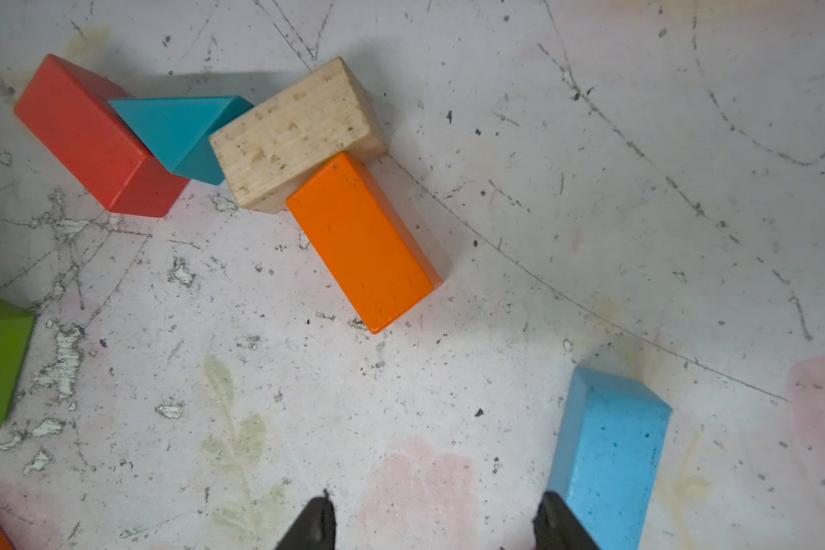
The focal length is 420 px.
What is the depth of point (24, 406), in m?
0.215
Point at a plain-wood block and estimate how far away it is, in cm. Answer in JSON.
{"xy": [314, 123], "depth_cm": 15.5}
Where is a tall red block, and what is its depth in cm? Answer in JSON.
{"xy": [63, 110], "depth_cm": 16.8}
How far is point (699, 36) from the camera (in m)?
0.162
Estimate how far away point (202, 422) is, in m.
0.201
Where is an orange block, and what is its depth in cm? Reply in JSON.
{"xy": [346, 218], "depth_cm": 15.5}
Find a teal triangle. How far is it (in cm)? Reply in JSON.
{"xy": [174, 125], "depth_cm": 16.2}
